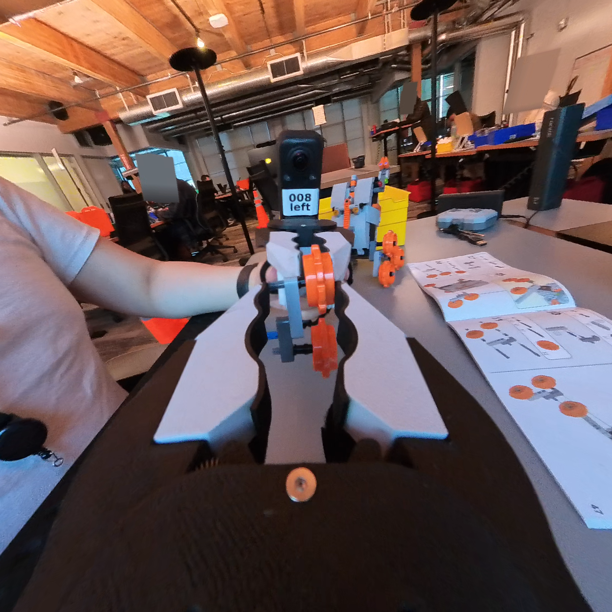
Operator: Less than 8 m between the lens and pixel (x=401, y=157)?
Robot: Yes
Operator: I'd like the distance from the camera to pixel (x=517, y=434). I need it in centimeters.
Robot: 17.1 cm
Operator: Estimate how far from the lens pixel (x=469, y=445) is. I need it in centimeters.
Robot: 6.0 cm
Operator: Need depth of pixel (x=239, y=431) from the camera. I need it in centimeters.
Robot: 6.8 cm
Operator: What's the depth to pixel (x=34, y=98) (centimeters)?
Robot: 484.0 cm
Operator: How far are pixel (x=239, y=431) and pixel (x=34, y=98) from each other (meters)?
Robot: 8.026 m
